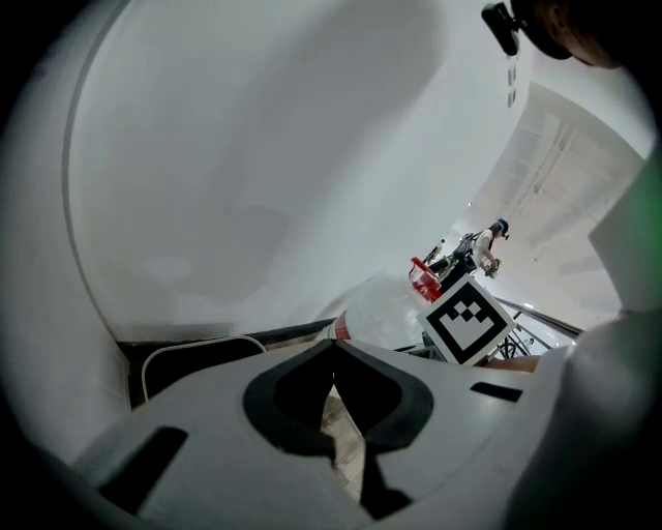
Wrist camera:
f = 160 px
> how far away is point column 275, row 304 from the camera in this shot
I'd estimate 38.1cm.
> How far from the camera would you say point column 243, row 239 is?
Maybe 21.5cm.
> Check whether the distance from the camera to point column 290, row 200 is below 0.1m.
No.
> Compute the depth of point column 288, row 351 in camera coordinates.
Around 8.2cm.
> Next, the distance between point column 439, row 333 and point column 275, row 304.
Close to 35.8cm.
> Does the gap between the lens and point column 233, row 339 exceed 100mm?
Yes.
